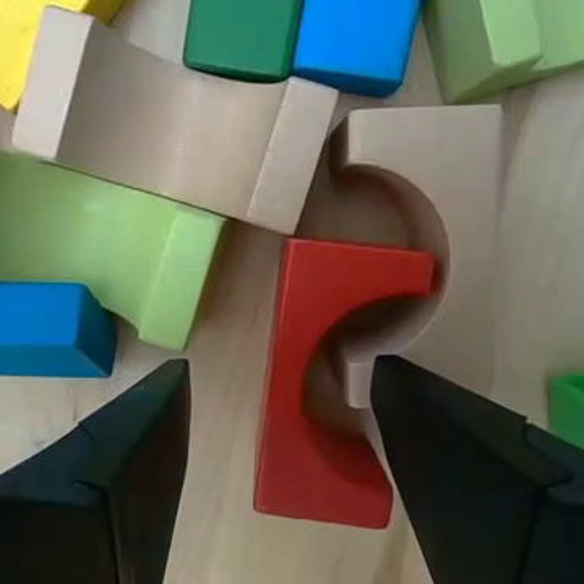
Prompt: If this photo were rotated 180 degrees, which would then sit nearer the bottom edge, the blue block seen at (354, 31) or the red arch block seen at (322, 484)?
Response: the blue block

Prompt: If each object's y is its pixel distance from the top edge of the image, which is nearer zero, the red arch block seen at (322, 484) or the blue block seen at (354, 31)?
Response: the blue block

